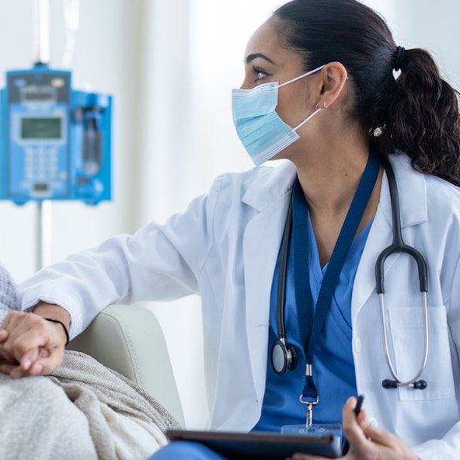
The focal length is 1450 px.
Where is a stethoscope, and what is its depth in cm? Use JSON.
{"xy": [289, 353], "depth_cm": 201.2}
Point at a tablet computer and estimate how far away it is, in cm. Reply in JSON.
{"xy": [261, 446], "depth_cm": 173.0}
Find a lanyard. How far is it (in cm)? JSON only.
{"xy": [331, 270], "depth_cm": 203.0}
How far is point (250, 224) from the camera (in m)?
2.17
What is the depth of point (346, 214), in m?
2.06
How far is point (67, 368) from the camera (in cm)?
202.5
